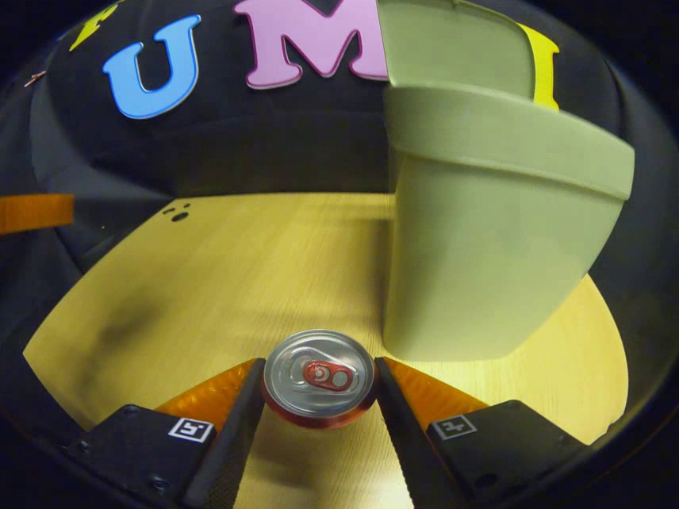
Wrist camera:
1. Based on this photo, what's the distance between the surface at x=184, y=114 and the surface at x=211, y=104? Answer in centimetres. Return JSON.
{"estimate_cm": 8.2}
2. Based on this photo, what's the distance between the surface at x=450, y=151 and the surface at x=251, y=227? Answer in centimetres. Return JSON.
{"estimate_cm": 48.1}
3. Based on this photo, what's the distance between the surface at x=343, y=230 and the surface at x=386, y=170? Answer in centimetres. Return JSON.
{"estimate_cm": 20.0}
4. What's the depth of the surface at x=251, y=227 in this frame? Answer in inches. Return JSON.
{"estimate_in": 20.5}
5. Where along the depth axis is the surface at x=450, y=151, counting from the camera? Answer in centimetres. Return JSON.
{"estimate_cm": 10.7}
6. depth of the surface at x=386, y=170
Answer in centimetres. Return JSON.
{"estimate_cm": 54.5}
